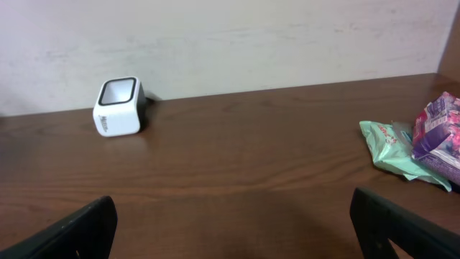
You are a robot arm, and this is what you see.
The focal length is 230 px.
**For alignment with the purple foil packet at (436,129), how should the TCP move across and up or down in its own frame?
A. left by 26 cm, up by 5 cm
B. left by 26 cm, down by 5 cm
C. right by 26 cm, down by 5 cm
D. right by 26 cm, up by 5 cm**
C

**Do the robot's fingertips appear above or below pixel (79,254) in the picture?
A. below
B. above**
B

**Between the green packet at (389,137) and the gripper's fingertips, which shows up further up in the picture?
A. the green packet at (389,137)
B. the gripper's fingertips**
A

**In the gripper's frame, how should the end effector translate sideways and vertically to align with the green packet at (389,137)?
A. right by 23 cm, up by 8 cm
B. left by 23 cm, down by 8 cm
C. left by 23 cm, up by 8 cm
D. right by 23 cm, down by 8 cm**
D

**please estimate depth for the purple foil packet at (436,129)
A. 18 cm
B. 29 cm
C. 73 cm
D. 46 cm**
B

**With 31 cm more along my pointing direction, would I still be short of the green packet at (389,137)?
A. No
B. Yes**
A

